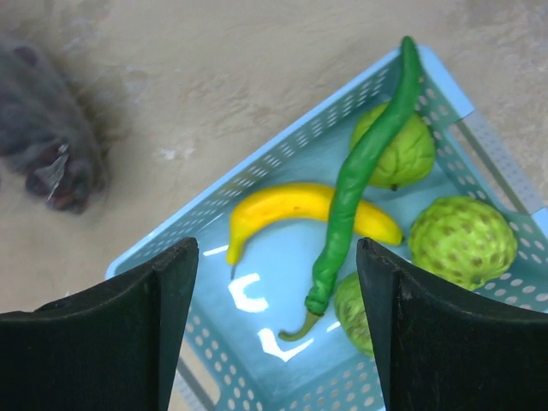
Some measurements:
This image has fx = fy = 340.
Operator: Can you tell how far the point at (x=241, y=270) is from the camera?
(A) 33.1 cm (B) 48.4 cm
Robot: A
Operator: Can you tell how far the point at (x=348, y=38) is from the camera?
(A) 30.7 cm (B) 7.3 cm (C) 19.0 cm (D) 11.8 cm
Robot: A
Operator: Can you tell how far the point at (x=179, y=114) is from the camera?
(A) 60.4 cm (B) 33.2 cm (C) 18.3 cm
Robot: B
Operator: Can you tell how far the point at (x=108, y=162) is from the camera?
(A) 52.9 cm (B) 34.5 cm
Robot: B
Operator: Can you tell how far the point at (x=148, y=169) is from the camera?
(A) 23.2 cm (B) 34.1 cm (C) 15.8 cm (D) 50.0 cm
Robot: B
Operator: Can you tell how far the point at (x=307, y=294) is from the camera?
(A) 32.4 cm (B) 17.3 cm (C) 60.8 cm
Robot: A
